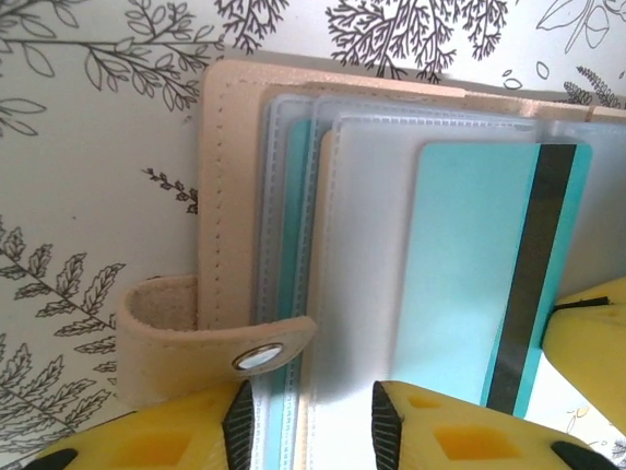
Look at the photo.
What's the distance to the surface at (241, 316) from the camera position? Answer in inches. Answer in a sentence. The distance from the camera to the surface at (241, 316) is 3.5 in.
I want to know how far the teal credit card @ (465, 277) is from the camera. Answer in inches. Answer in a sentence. The z-distance from the camera to the teal credit card @ (465, 277) is 4.2 in.
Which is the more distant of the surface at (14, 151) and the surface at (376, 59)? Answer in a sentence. Of the pair the surface at (14, 151) and the surface at (376, 59), the one farther out is the surface at (376, 59).
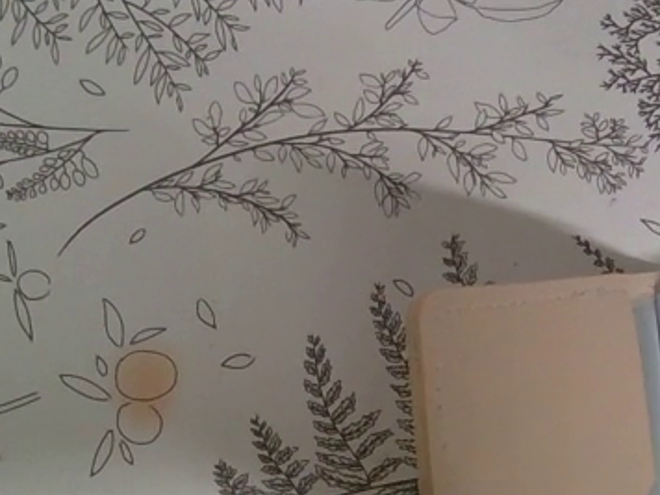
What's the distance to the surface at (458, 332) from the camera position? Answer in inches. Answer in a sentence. The distance from the camera to the surface at (458, 332) is 5.5 in.
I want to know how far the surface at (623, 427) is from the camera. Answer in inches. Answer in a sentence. The z-distance from the camera to the surface at (623, 427) is 5.5 in.
